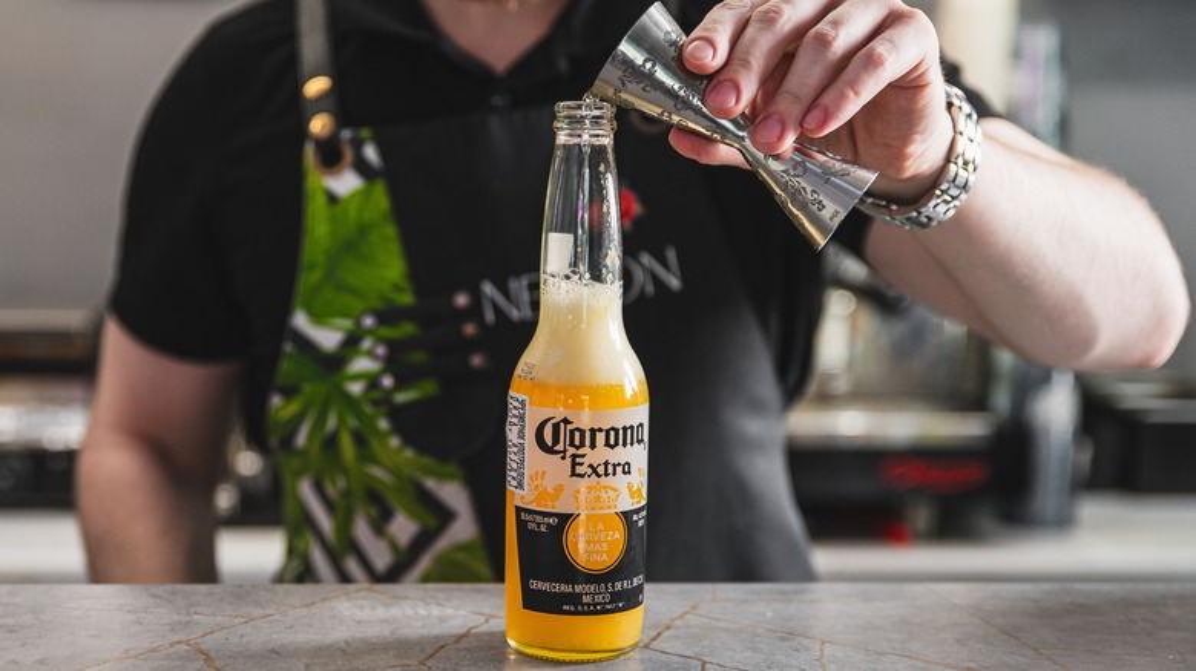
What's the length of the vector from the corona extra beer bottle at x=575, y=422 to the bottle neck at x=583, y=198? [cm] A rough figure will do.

The distance of the corona extra beer bottle at x=575, y=422 from the bottle neck at x=583, y=198 is about 10 centimetres.

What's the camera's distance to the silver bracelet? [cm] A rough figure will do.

The range from the camera to the silver bracelet is 100 centimetres.

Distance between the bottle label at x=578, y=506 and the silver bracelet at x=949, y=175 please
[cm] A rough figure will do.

The distance from the bottle label at x=578, y=506 to the silver bracelet at x=949, y=175 is 26 centimetres.

